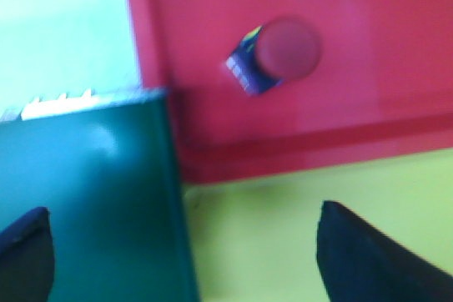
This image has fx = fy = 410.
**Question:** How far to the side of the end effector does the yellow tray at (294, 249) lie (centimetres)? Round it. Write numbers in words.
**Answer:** right eight centimetres

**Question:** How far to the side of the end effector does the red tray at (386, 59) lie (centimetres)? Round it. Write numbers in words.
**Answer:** right fifteen centimetres

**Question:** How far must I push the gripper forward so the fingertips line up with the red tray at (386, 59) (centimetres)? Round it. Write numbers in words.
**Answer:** twenty-three centimetres

